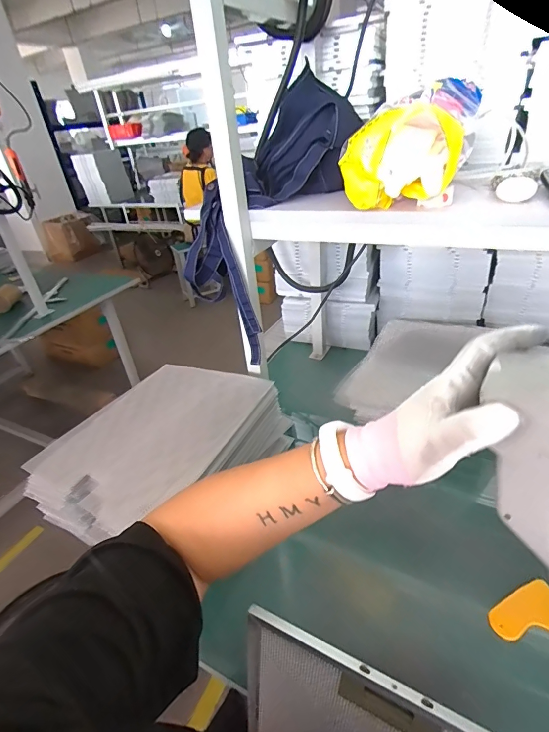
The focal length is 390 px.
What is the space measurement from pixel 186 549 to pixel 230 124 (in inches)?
21.43

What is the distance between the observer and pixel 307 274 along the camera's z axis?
1004 millimetres

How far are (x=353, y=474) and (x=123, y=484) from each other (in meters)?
0.400

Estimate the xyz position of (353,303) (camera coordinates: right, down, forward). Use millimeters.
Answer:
(207, -162, 1007)

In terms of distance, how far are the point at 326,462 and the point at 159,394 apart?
1.574 feet

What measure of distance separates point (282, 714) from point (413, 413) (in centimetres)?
41.1

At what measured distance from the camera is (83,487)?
579 millimetres

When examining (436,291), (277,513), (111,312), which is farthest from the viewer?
(111,312)

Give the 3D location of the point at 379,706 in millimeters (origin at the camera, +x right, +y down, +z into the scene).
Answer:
(92, 300, 340)

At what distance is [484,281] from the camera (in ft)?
3.054

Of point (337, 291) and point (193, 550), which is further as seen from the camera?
point (337, 291)

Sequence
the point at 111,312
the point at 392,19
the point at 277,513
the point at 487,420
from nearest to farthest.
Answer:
the point at 487,420
the point at 277,513
the point at 392,19
the point at 111,312

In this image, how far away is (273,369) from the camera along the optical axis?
1149mm

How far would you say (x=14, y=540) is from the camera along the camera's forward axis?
4.836ft

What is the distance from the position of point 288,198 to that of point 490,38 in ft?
1.586

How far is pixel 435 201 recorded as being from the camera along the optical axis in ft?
1.733

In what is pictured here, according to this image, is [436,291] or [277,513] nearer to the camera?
[277,513]

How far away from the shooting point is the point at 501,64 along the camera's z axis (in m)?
0.711

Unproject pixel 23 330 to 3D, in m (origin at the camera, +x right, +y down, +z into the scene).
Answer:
(-0.920, -0.131, 1.415)

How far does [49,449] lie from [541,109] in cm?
109.4

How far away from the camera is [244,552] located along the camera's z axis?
354mm

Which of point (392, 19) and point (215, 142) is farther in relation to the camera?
point (392, 19)

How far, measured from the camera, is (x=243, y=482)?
0.354 meters
